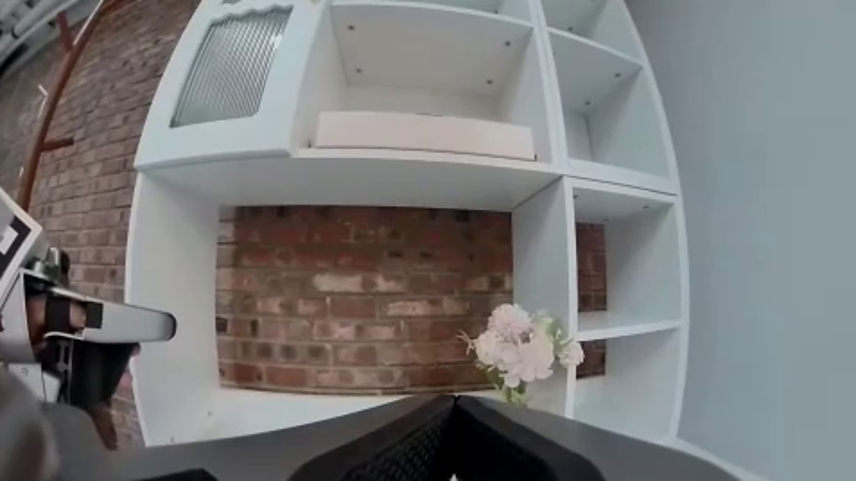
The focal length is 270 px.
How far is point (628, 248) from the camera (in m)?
0.579
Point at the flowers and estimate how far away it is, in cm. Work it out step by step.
Location: (524, 343)
Opposite edges: (494, 311), (547, 378)
Size in the image = sqrt((547 - 494)**2 + (378 - 311)**2) = 85 px
Real size ~ 11.8 cm
Depth = focal length * real size / size in the image = 270 * 11.8 / 85 = 37.5 cm
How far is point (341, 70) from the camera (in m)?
0.505
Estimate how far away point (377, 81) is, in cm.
57.8
